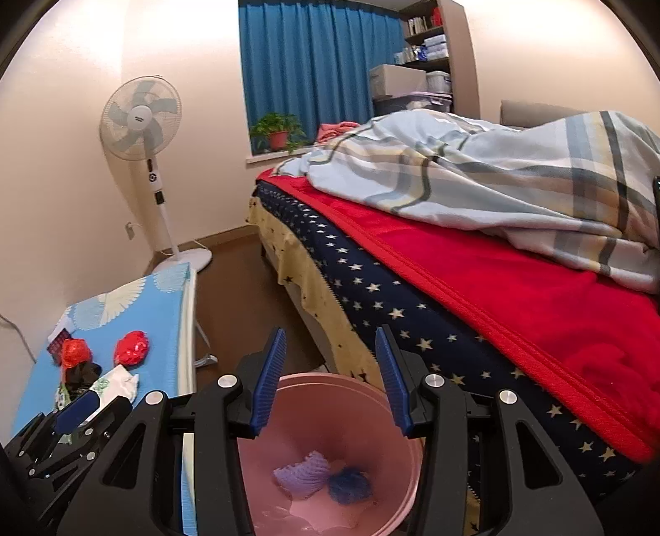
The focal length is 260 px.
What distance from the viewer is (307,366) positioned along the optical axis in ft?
2.32

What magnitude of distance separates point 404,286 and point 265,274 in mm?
1047

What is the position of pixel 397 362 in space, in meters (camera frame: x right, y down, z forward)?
(0.025, 0.035, 0.088)

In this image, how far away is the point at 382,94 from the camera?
190.1 centimetres

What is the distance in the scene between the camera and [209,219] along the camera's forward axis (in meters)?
1.47

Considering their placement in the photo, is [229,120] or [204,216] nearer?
[229,120]

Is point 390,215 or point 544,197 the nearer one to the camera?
point 544,197

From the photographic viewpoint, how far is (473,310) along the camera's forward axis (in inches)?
6.75

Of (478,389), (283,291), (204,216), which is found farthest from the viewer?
(204,216)

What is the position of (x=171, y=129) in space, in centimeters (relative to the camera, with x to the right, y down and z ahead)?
(-78.1, -68.7, 95.1)

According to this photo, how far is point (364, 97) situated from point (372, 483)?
2674 mm

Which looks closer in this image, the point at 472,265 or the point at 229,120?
the point at 472,265

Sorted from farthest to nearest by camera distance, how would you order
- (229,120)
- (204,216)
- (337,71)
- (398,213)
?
(337,71)
(204,216)
(229,120)
(398,213)

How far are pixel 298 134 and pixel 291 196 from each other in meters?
1.48

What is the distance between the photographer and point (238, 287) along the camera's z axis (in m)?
1.13

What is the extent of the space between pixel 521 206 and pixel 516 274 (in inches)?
3.28

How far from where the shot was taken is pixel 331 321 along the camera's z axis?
386mm

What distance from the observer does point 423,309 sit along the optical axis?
20.2cm

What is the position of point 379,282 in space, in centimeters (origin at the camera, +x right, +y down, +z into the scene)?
(4.9, 1.4, 25.1)

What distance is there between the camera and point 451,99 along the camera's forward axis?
1801 millimetres

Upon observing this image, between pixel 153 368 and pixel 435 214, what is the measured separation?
43.8cm

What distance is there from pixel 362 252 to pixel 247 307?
806 millimetres

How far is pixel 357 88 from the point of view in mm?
1996
